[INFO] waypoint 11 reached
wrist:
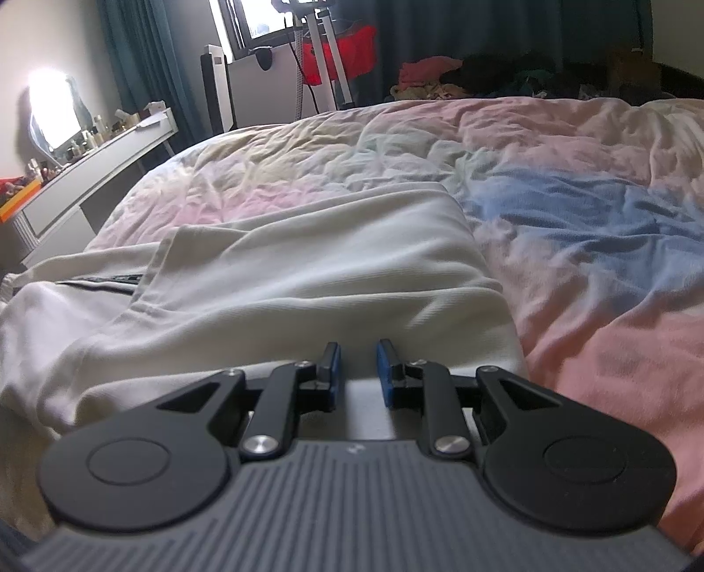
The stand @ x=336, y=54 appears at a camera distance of 100 cm.
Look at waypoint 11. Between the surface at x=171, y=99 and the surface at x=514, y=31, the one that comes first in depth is the surface at x=514, y=31.
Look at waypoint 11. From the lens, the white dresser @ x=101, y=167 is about 102 cm away.
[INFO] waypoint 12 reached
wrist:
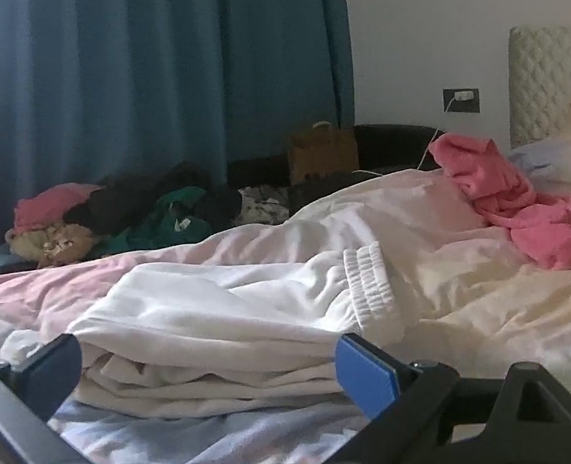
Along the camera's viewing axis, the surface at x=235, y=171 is 184 cm out.
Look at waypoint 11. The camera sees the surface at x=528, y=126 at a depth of 43 cm.
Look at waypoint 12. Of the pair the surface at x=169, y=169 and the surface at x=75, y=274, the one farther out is the surface at x=169, y=169.
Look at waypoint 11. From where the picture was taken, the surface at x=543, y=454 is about 5 cm away.
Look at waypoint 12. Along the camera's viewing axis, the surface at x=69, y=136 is 153 cm out.
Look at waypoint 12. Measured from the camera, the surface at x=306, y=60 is 195 cm away.
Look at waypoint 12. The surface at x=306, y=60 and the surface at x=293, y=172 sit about 55 cm from each other.
